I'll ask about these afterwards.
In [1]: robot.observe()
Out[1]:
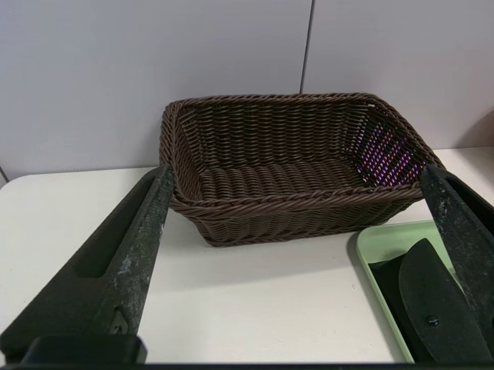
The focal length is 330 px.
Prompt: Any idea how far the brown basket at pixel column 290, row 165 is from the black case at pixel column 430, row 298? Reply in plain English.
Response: Straight-line distance, the brown basket at pixel column 290, row 165 to the black case at pixel column 430, row 298: 253 millimeters.

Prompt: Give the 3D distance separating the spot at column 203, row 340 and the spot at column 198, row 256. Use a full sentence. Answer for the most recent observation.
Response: The distance separating the spot at column 203, row 340 and the spot at column 198, row 256 is roughly 94 millimeters.

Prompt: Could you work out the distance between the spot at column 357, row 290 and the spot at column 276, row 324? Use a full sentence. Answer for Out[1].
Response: The estimated distance from the spot at column 276, row 324 to the spot at column 357, row 290 is 95 millimeters.

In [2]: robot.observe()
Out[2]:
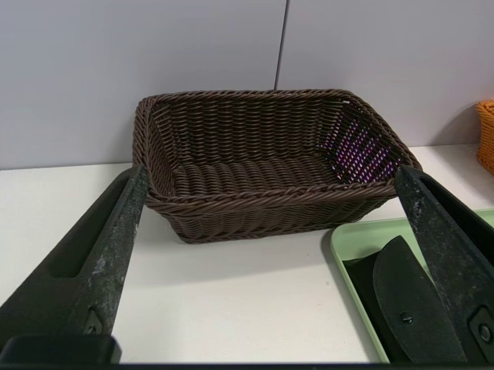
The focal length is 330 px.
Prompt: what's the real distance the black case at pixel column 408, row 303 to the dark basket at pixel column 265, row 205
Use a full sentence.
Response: The dark basket at pixel column 265, row 205 lies at a distance from the black case at pixel column 408, row 303 of about 160 millimeters.

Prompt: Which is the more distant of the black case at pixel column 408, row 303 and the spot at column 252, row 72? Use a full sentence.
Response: As for the black case at pixel column 408, row 303 and the spot at column 252, row 72, the farther away is the spot at column 252, row 72.

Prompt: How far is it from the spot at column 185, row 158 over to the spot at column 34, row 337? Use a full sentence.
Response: Measured in 3D, the distance from the spot at column 185, row 158 to the spot at column 34, row 337 is 411 millimeters.

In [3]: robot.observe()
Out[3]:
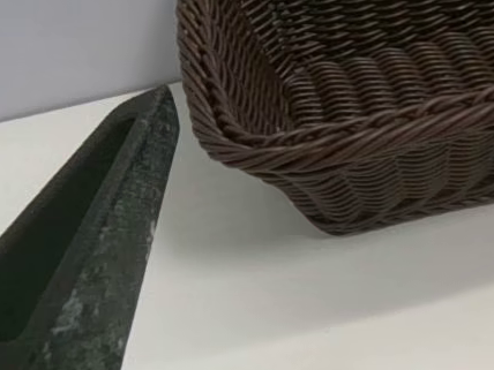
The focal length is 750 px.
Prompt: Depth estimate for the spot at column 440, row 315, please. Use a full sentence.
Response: Seen from the camera, the spot at column 440, row 315 lies at a depth of 335 millimeters.

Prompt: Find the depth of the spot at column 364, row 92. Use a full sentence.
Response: Along the camera's viewing axis, the spot at column 364, row 92 is 434 millimeters out.

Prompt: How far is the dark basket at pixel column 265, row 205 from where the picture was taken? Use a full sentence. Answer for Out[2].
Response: The dark basket at pixel column 265, row 205 appears at a camera distance of 298 millimeters.

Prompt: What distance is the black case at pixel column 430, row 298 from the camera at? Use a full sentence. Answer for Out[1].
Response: The black case at pixel column 430, row 298 sits 298 millimeters from the camera.

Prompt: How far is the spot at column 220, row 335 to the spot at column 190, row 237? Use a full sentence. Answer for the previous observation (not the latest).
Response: Between the spot at column 220, row 335 and the spot at column 190, row 237, the distance is 105 millimeters.

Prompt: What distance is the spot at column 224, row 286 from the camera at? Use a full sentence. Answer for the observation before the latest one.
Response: From where the picture was taken, the spot at column 224, row 286 is about 343 millimeters away.

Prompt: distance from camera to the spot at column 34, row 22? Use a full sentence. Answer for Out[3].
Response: Judging by eye, the spot at column 34, row 22 is 468 millimeters from the camera.

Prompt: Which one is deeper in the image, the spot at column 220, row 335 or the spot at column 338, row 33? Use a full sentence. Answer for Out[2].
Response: Checking the spot at column 338, row 33 against the spot at column 220, row 335, the farther from the camera turns out to be the spot at column 338, row 33.

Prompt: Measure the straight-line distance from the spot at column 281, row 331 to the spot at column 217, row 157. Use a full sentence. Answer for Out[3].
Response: Going straight from the spot at column 281, row 331 to the spot at column 217, row 157 covers 100 millimeters.

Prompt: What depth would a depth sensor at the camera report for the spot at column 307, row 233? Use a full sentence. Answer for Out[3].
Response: The distance between the lens and the spot at column 307, row 233 is 387 millimeters.

